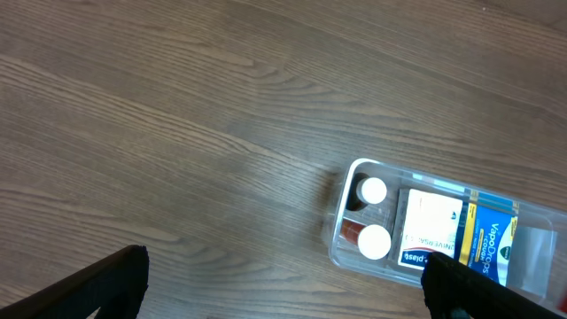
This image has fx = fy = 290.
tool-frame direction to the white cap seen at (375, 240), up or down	down
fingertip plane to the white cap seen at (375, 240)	6.1 in
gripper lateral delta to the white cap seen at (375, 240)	right by 3.6 in
